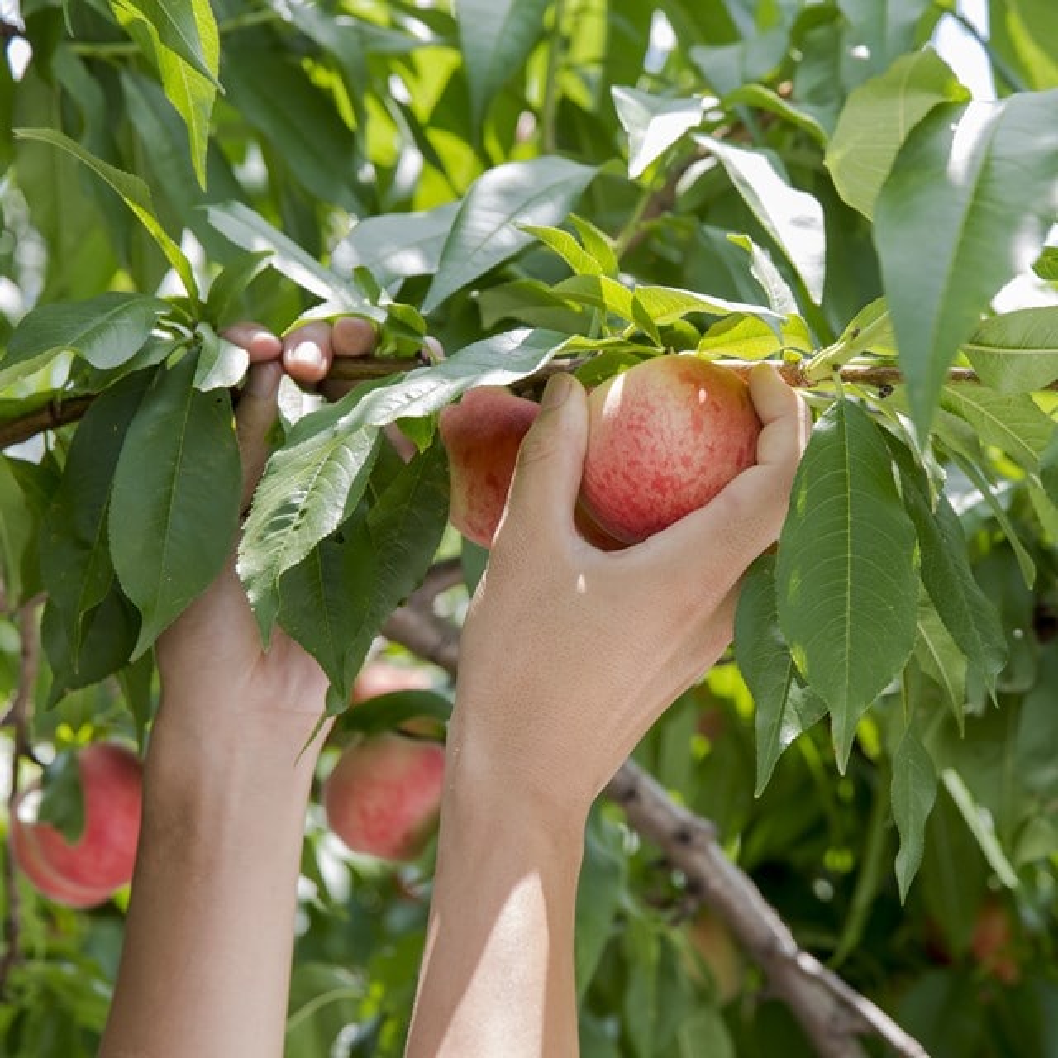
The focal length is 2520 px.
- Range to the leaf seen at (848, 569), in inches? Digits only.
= 32.4
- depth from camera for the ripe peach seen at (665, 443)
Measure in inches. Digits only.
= 34.6
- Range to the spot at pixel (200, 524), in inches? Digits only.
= 36.4
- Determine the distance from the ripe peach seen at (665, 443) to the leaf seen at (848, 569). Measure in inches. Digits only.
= 3.6
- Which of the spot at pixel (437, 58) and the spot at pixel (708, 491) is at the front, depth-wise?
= spot at pixel (708, 491)
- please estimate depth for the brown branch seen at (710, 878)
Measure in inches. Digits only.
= 56.8
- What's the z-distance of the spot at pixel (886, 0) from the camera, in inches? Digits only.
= 42.9
